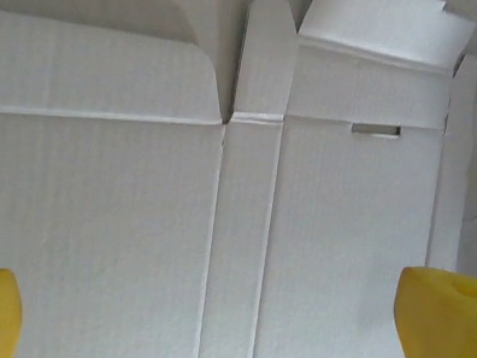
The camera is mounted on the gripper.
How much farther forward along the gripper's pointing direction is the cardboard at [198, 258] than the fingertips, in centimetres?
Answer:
6.8 cm.
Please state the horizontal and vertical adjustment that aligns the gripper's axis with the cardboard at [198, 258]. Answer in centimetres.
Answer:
Left by 0.2 cm, then down by 5.4 cm.
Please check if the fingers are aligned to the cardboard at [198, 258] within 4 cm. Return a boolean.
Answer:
False
